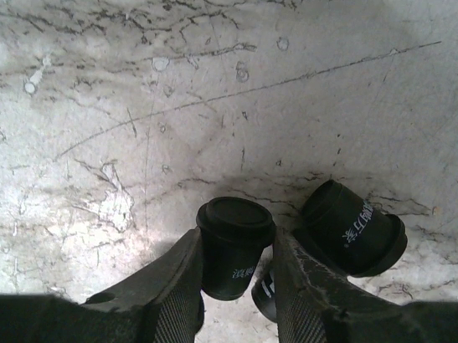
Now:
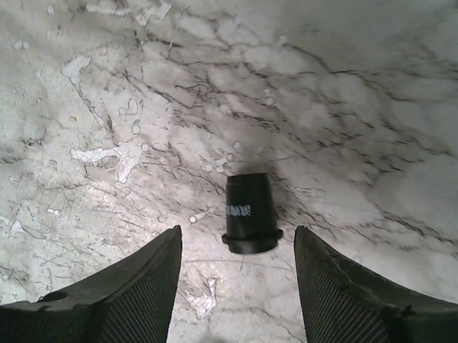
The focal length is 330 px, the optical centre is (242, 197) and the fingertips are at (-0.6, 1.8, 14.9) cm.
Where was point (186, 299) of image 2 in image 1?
[90, 212]
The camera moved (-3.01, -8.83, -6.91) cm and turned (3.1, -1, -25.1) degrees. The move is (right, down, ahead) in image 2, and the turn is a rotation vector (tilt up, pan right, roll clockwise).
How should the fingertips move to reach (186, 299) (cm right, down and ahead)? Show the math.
In image 1: (90, 212)
Lens distortion: small
With the camera's turn undone = (90, 212) rotated by (-3.1, 1, 25.1) degrees = (101, 165)
Disparity in y = 165 - 299 = -134 px
Pixels from centre = 165 - 197 = -32 px
Depth = (focal length * move down - pixels from centre * move ahead) / disparity = (330 * (-8.83) - (-32) * (-6.91)) / (-134) = (-2913.9 - 221.12) / (-134) = -3135.02 / (-134) = 23.4 cm
Right of the camera = (x - centre x) * depth / focal length = (186 - 242) * 23.4 / 330 = -4.0 cm
Down from the camera = (y - centre y) * depth / focal length = (299 - 197) * 23.4 / 330 = 7.2 cm
From the fingertips = (right, down, depth) - fingertips = (-4.0, 7.2, 23.4) - (-0.6, 1.8, 14.9) = (-3.4, 5.4, 8.5) cm
Would the fingertips close on that exact spot? no
